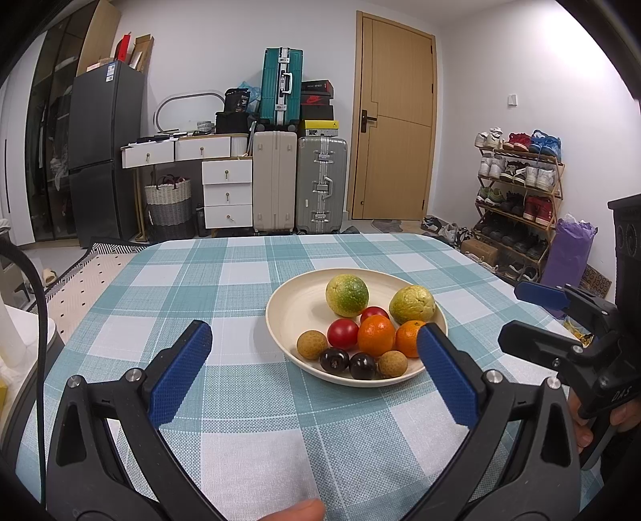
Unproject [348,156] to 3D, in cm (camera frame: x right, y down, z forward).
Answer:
(31.4, -85.4, 210.8)

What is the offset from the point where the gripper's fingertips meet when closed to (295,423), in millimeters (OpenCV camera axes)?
(-14, 97, 23)

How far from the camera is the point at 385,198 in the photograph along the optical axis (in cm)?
234.4

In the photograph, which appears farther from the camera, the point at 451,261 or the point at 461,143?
the point at 461,143

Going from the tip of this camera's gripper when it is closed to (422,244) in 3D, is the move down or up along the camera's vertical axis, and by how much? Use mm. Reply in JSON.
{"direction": "up", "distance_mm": 50}

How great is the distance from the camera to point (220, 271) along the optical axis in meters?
0.368

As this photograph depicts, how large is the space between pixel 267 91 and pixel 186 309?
1.593 meters

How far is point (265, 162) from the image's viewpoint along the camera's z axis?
60.00 inches

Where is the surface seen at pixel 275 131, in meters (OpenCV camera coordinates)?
(-0.249, -0.779, 1.463)

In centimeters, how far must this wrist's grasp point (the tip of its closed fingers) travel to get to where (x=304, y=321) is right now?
14.5

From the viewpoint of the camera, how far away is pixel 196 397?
0.162 m

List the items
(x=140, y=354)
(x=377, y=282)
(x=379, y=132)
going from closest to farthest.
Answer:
1. (x=140, y=354)
2. (x=377, y=282)
3. (x=379, y=132)

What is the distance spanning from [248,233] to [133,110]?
1455 mm

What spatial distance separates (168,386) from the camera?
66 millimetres

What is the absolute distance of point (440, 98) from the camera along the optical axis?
198.3 centimetres

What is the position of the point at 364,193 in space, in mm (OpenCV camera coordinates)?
(480, -548, 2278)

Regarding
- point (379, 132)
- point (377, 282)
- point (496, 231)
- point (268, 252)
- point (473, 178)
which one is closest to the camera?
point (377, 282)

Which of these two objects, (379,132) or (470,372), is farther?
(379,132)

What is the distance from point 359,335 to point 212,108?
6.676 ft

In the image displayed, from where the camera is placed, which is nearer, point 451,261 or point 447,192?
point 451,261

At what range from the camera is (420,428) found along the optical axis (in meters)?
0.145

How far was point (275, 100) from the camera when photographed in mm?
1415

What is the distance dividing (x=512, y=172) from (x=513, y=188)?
19.2cm

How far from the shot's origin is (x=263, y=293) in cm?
32.2

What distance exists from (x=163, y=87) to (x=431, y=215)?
2.923 meters

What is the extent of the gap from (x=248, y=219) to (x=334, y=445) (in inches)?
64.53

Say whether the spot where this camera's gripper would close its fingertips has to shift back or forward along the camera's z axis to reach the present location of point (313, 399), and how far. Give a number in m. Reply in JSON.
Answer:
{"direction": "forward", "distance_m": 0.046}
